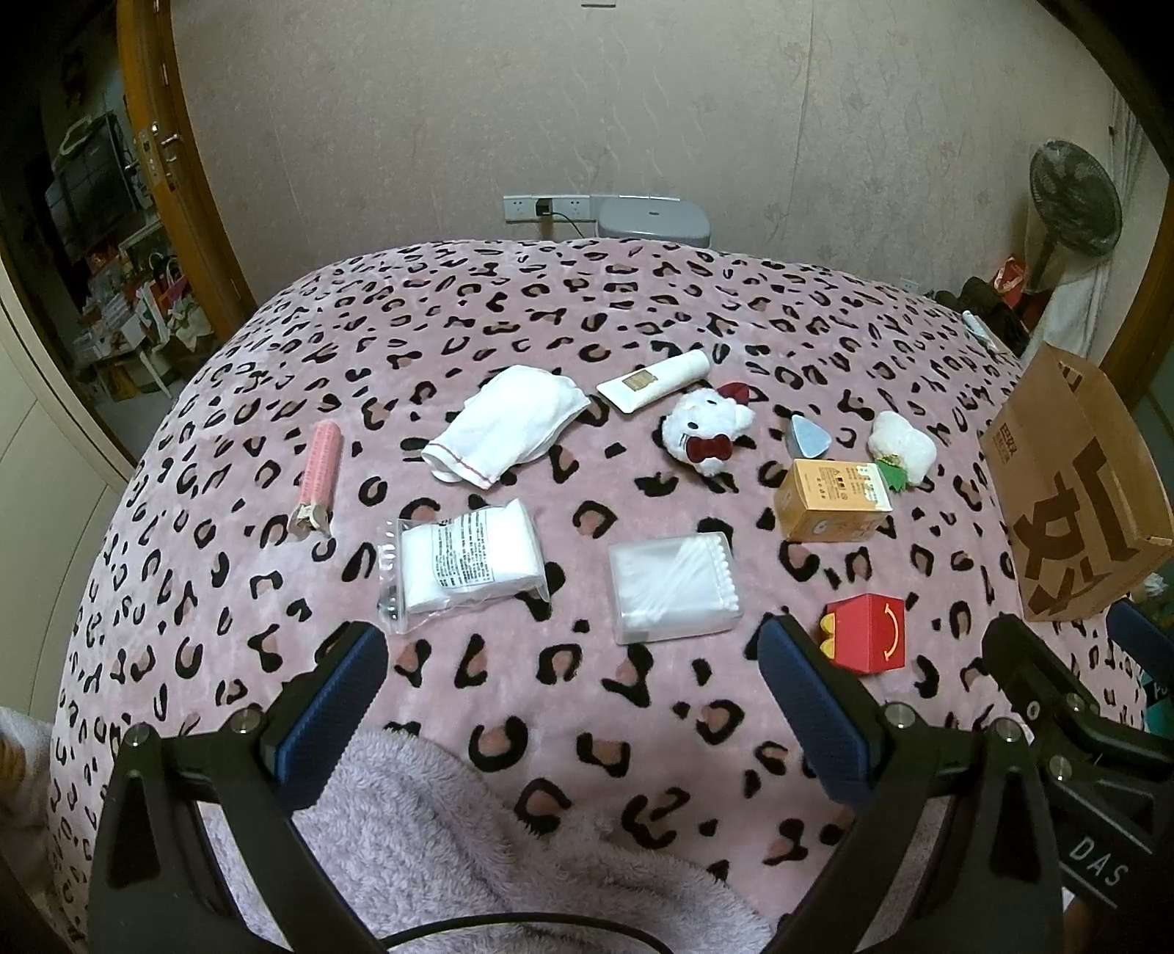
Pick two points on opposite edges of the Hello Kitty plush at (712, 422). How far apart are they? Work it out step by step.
True span ≈ 5.3 cm
Edge pixels: (677, 403), (737, 437)
Apparent span = √((737 - 677)² + (437 - 403)²) = 69 px
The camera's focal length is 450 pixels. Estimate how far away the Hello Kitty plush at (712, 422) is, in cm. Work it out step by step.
Distance = focal length × true span / apparent span = 450 × 5.3 / 69 = 34.6 cm
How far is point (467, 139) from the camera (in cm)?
95.5
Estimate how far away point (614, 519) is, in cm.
32.5
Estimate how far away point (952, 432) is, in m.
0.375
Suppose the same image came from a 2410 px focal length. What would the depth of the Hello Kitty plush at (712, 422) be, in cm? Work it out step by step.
Distance = focal length × true span / apparent span = 2410 × 5.3 / 69 = 185.1 cm
